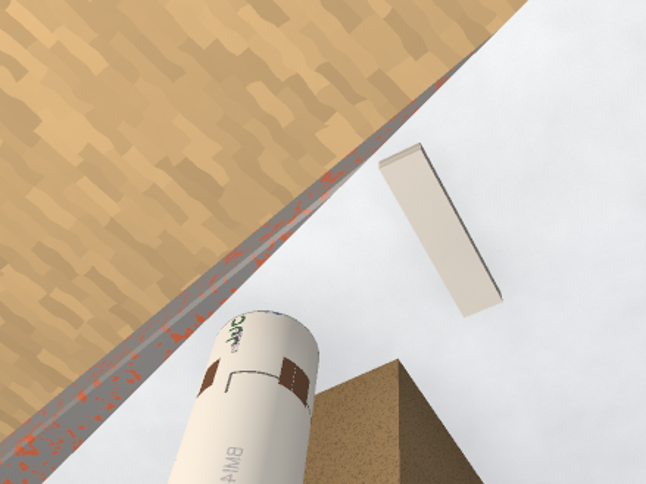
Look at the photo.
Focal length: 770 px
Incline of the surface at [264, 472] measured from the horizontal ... 90 degrees
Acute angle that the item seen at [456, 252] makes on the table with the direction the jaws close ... 62 degrees
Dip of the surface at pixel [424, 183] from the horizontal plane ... 0 degrees
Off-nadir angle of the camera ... 31 degrees
